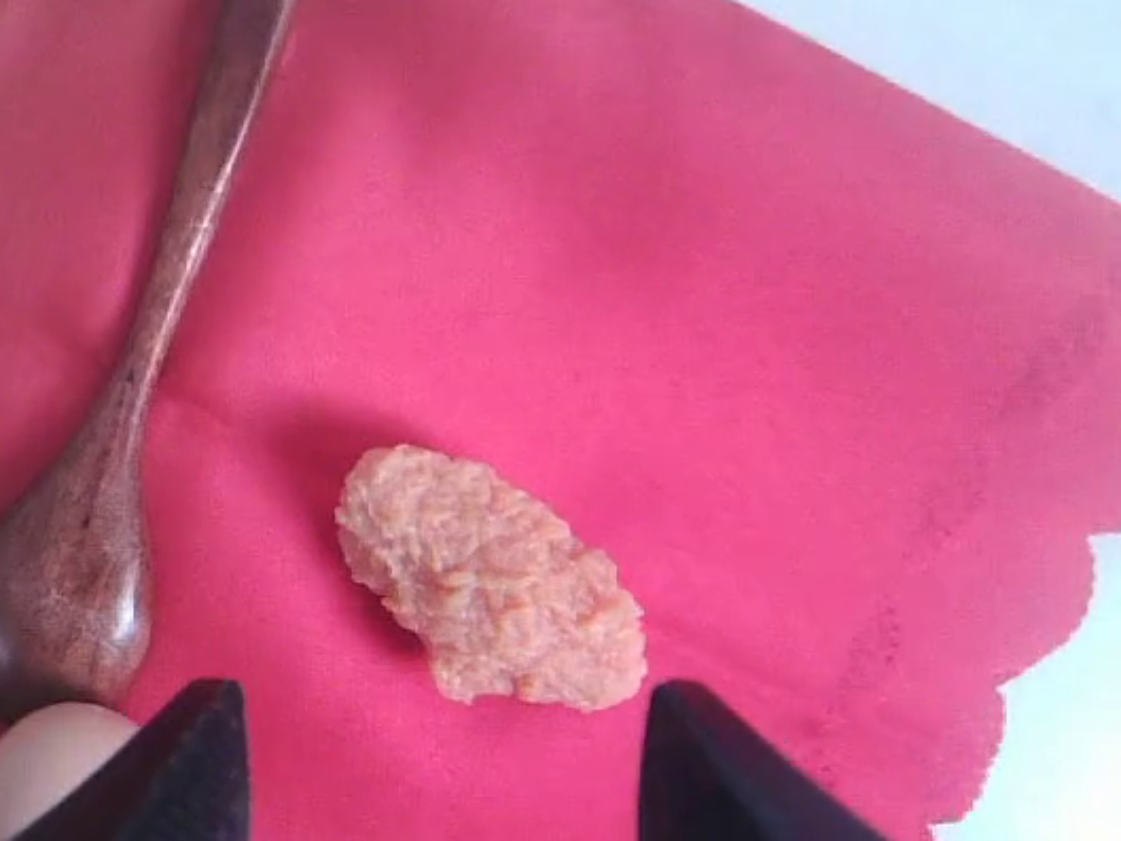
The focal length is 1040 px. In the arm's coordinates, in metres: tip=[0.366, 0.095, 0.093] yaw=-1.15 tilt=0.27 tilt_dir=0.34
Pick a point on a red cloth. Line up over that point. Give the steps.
Red cloth: pixel (636, 253)
Spot straight below the gripper: (430, 599)
Gap right in the image ≈ 0.043 m
Gap up in the image ≈ 0.071 m
Image right, in the arm's axes = (cos(yaw), sin(yaw)) = (cos(-1.15), sin(-1.15)) = (0.408, -0.913)
Image up, in the arm's axes = (-sin(yaw), cos(yaw)) = (0.913, 0.408)
Move = gap right × image right + gap up × image up = 0.043 × (0.408, -0.913) + 0.071 × (0.913, 0.408) = (0.082, -0.010) m
Target = tip + move = (0.366, 0.095) + (0.082, -0.010) = (0.448, 0.085) m
Length of the move = √(0.082² + (-0.010)²) = 0.083 m
Lined up already (within 0.02 m)? 0.083 ≥ 0.02, so no
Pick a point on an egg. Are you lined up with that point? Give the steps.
Egg: pixel (56, 748)
Spot straight below the gripper: (430, 599)
Gap right in the image ≈ -0.069 m
Gap up in the image ≈ -0.027 m
Image right, in the arm's axes = (cos(yaw), sin(yaw)) = (cos(-1.15), sin(-1.15)) = (0.408, -0.913)
Image up, in the arm's axes = (-sin(yaw), cos(yaw)) = (0.913, 0.408)
Move = gap right × image right + gap up × image up = -0.069 × (0.408, -0.913) + (-0.027) × (0.913, 0.408) = (-0.053, 0.052) m
Target = tip + move = (0.366, 0.095) + (-0.053, 0.052) = (0.313, 0.147) m
Length of the move = √((-0.053)² + 0.052²) = 0.074 m
Lined up (within 0.02 m)? 0.074 ≥ 0.02, so no
